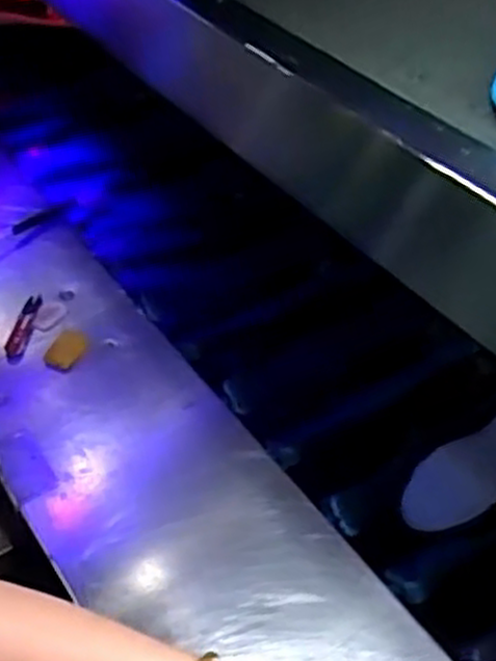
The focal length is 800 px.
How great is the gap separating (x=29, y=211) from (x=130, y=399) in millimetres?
375

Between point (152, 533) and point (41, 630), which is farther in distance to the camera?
point (152, 533)

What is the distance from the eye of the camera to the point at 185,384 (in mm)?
931

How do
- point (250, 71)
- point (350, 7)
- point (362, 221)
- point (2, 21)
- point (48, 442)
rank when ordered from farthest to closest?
1. point (2, 21)
2. point (350, 7)
3. point (48, 442)
4. point (250, 71)
5. point (362, 221)

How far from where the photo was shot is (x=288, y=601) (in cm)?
72.4

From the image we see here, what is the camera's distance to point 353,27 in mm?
1341

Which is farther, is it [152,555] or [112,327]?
[112,327]

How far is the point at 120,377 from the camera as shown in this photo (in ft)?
3.076

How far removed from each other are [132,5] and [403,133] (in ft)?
1.400

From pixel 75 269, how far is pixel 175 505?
0.420 m

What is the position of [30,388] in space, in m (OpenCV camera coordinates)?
(-0.250, 0.066, 0.916)

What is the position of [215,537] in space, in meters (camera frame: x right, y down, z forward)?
(-0.032, 0.199, 0.775)

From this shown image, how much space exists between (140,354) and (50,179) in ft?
1.552

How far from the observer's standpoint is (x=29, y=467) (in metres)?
0.828

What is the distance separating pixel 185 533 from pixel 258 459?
0.377ft

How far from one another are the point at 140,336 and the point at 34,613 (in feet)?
2.054

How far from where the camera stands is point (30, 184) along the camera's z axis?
1278 mm

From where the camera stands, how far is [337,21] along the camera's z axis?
4.372 feet

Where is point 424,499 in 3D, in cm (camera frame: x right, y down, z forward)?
(18.6, 17.8, 86.2)

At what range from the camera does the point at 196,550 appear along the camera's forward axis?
0.766 metres

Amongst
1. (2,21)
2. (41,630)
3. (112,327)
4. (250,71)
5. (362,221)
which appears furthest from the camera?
(2,21)

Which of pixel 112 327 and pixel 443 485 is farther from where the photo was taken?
pixel 112 327

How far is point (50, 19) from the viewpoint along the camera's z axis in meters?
1.579
